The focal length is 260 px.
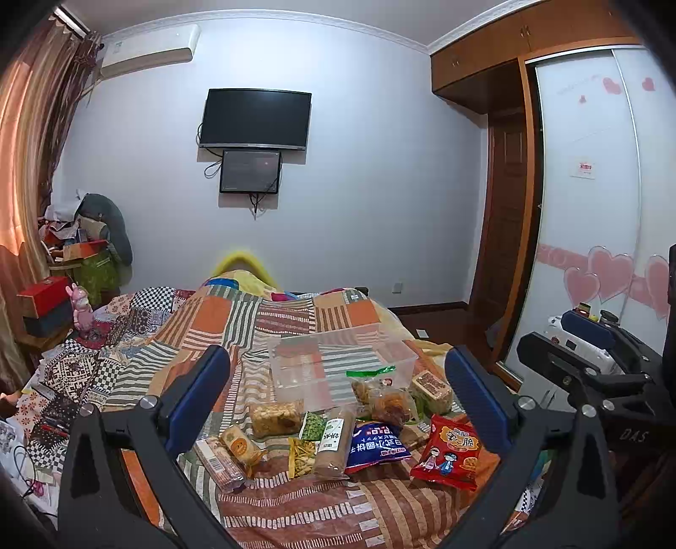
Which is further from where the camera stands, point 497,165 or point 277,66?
point 497,165

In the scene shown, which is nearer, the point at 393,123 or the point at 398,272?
the point at 393,123

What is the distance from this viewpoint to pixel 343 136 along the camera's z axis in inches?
67.04

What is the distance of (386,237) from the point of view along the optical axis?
2.021m

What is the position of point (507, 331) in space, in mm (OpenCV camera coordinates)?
(992, 340, 1270)

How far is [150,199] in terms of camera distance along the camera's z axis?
140.0cm

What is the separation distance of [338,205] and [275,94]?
0.928 metres

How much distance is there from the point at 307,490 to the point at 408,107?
7.613ft

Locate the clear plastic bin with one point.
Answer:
[342, 363]

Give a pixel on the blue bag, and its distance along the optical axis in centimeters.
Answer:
(375, 442), 28.0 centimeters

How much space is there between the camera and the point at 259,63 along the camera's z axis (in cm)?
135.2

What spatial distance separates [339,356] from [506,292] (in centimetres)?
198.5

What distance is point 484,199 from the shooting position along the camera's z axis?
2.166m

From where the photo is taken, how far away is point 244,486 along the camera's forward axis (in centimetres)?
24.2

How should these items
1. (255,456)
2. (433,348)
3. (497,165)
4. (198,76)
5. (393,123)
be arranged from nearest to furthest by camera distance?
(255,456)
(433,348)
(198,76)
(393,123)
(497,165)

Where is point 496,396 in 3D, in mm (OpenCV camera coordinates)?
(55, 43, 71)

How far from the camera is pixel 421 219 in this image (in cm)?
207.9

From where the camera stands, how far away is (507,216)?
1893mm

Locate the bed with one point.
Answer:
[295, 506]

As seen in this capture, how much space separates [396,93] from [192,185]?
1.707 m
